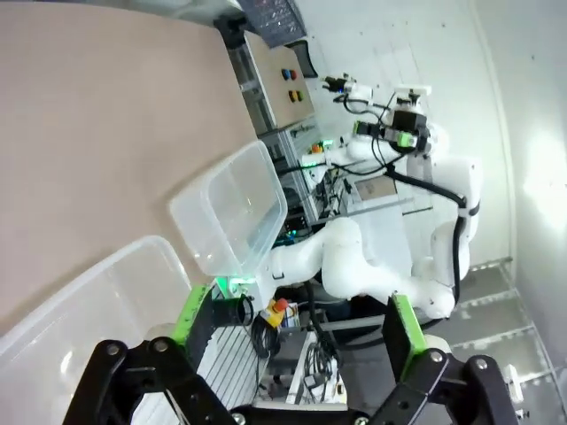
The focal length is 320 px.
Is the spot at (408, 211) more than 4m from where the picture was taken?
1. Yes 2. No
Answer: 2
distance camera the spot at (27, 243)
1. 0.6m 2. 1.0m 3. 0.3m
Answer: 3
what depth is the spot at (322, 55) at
1. 1.5m 2. 0.8m 3. 0.4m 4. 2.7m
Answer: 4
